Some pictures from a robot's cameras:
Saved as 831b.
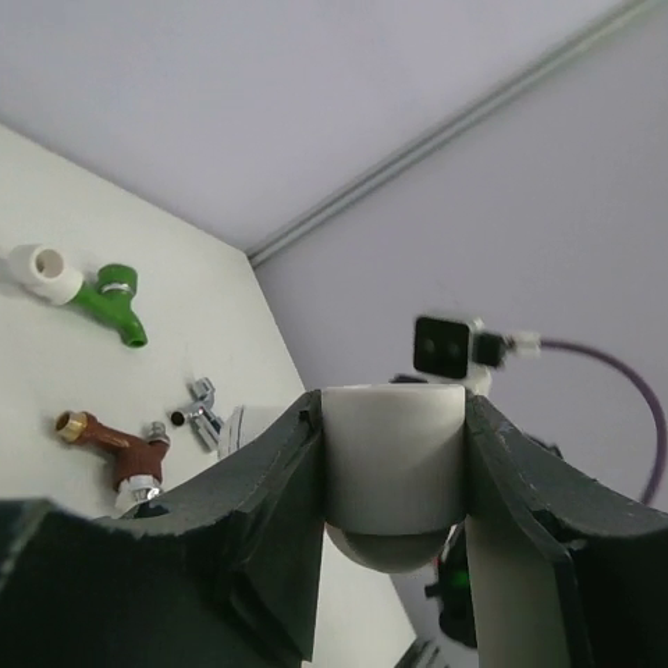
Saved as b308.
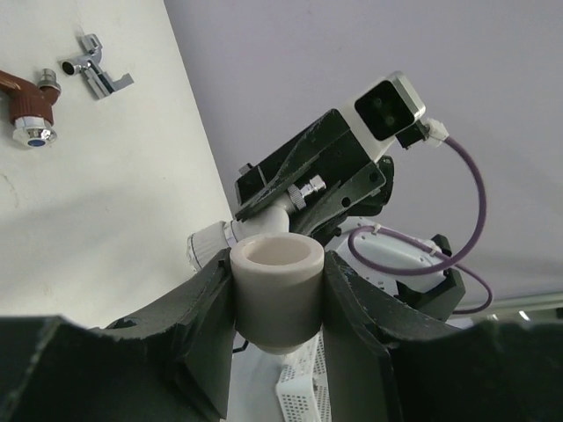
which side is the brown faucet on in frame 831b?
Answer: left
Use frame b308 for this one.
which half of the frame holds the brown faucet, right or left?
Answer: left
